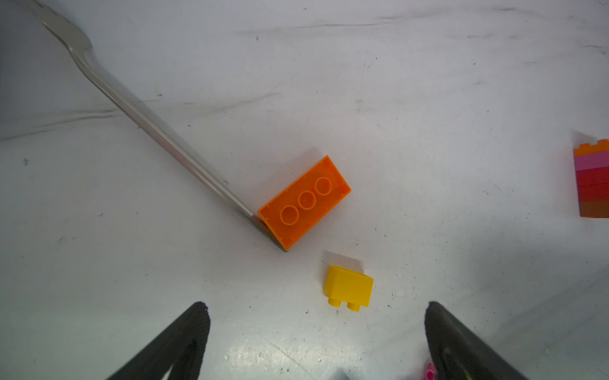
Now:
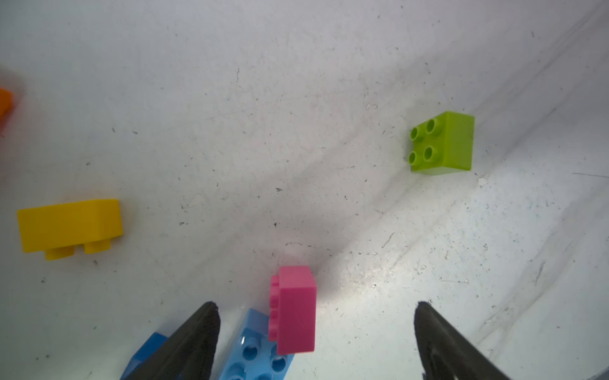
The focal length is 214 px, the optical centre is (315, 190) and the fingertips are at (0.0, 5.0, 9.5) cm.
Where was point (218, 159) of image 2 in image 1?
[419, 271]
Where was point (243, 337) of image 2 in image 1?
out of view
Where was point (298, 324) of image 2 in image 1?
out of view
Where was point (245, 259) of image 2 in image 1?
[413, 347]
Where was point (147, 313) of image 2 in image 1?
[351, 363]
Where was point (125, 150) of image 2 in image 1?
[377, 244]
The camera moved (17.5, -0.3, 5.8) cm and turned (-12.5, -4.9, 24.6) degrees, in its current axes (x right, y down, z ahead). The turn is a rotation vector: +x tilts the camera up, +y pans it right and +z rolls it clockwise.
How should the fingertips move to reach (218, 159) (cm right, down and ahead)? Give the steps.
In image 1: (419, 271)
Lens distortion: small
Corrected for the turn = (419, 271) rotated by (12.5, 4.9, -24.6) degrees = (453, 171)
Parallax in x = 453 − 218 = 235 px
Pixels from centre = 453 − 315 = 138 px
Depth = (focal length × move right − pixels from centre × move ahead) / parallax = (214 × 17.5 − 138 × 5.8) / 235 = (3745 − 800.4) / 235 = 2944.6 / 235 = 12.5 cm
Right of the camera = (x − centre x) × depth / focal length = (218 − 315) × 12.5 / 214 = -5.7 cm
Down from the camera = (y − centre y) × depth / focal length = (159 − 190) × 12.5 / 214 = -1.8 cm
Offset = (right, down, depth) − fingertips = (-5.7, -1.8, 12.5) − (0.0, 5.0, 9.5) = (-5.7, -6.8, 3.0) cm
Between the fingers? no
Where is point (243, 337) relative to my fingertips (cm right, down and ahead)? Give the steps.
In image 1: out of view, so can't triangulate
Estimated depth ≈ 11.1 cm
Right of the camera ≈ -3.7 cm
Down from the camera ≈ 7.1 cm
Offset = (right, down, depth) − fingertips = (-3.7, 7.1, 11.1) − (0.0, 5.0, 9.5) = (-3.7, 2.1, 1.6) cm
Between the fingers? no
